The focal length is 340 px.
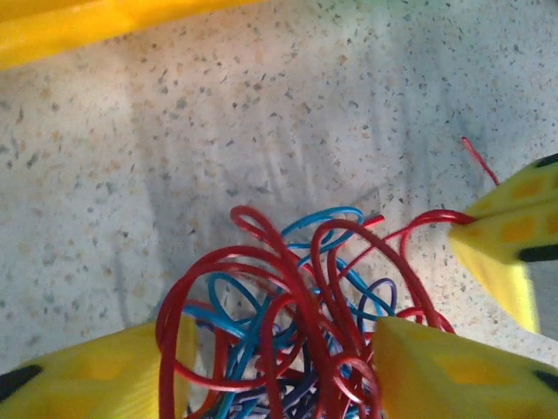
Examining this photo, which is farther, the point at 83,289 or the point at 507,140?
the point at 507,140

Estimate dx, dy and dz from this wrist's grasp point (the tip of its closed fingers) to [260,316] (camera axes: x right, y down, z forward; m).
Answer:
(-0.007, 0.001, 0.019)

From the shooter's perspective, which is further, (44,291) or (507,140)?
(507,140)

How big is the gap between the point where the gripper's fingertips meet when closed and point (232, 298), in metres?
0.033

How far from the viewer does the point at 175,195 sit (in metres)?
0.115

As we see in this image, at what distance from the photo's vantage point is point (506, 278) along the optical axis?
0.103 metres

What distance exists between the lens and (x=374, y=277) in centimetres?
14.1

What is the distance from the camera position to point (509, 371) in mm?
63

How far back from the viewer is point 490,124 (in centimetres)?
17.0

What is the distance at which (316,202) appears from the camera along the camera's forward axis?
134 millimetres

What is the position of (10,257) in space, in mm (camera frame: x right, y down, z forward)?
(-78, 14, 98)

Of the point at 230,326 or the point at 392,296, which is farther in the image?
the point at 392,296

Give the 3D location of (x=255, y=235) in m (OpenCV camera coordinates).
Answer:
(-0.009, 0.009, 0.122)

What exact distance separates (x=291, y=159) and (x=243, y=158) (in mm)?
19

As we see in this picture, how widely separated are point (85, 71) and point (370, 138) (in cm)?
10.8

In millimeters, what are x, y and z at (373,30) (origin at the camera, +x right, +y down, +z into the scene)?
(41, -77, 147)

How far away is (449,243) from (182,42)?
14.1cm

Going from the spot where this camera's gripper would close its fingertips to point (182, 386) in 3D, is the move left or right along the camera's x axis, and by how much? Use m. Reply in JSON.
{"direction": "left", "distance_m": 0.024}

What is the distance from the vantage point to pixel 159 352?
70mm

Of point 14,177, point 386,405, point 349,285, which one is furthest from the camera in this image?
point 349,285

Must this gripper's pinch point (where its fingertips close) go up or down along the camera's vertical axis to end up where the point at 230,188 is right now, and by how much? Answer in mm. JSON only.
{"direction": "up", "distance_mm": 41}

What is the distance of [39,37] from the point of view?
7.5 cm

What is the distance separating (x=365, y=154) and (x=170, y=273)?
0.296 ft

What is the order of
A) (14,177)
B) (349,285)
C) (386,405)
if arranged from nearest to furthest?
(386,405) → (14,177) → (349,285)

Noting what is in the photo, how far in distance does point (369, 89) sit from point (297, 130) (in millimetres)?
40

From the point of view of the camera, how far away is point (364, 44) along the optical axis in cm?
14.5

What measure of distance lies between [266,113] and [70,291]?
3.50 inches
